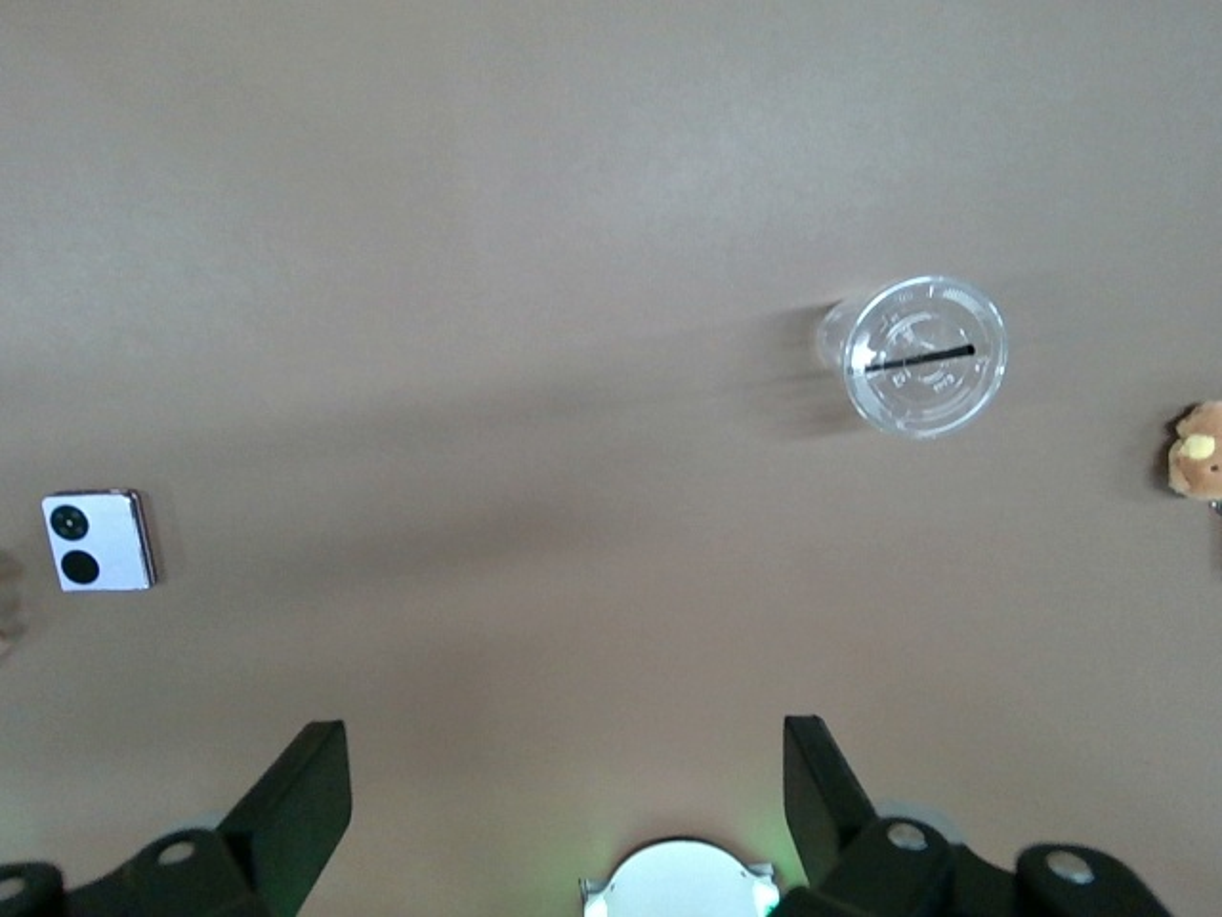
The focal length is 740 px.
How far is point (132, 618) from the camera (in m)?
0.649
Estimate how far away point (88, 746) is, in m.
0.683
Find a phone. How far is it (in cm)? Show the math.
Pixel: (96, 526)
Opposite edges: (90, 492), (108, 590)
Span in the image = sqrt((108 - 90)^2 + (590 - 492)^2) = 100 px
True span ≈ 8.6 cm
Distance from the camera = focal length * true span / span in the image = 740 * 8.6 / 100 = 63.6 cm
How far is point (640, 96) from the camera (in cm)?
53.3
